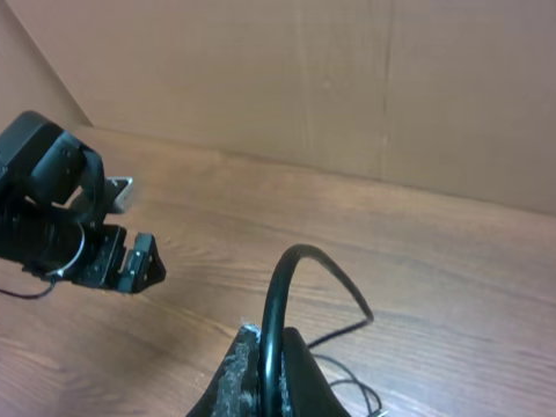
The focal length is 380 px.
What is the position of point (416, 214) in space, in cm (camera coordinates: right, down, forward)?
(25.9, 1.2, 70.3)

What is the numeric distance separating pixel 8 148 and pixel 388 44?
0.485 metres

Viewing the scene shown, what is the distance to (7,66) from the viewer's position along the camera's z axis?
35.04 inches

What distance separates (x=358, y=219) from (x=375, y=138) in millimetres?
155

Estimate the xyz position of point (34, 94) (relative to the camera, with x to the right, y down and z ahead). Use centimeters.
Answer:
(-62.8, -29.4, 95.9)

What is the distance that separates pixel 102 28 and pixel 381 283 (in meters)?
0.730

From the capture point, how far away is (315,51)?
597 mm

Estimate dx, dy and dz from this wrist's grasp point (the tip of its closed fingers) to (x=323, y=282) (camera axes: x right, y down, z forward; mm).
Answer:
(80, 94, 562)

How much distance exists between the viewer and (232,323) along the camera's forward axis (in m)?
0.643

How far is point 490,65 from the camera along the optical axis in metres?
0.503

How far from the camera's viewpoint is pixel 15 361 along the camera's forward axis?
678 mm

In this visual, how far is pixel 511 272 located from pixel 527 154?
0.190m

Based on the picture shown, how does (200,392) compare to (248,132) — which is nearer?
(200,392)

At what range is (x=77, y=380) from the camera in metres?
0.634

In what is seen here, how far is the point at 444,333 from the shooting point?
57.1cm

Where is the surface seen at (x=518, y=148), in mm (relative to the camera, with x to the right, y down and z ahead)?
(374, -93, 581)

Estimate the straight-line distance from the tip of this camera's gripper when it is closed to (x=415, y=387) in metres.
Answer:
0.529

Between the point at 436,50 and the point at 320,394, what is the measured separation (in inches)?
22.14

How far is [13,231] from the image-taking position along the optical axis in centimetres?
31.2

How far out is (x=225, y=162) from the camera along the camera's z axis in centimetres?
88.4

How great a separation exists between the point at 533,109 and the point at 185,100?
639mm

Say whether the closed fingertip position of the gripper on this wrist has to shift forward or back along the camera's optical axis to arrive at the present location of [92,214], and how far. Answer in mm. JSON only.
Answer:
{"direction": "forward", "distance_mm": 293}

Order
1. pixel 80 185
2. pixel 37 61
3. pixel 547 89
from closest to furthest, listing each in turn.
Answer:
pixel 80 185 < pixel 547 89 < pixel 37 61

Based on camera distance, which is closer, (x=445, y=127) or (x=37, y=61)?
(x=445, y=127)

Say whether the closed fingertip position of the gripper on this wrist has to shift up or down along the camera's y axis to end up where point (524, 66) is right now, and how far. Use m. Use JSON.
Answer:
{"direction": "up", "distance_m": 0.220}

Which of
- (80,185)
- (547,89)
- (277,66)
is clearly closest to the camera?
(80,185)
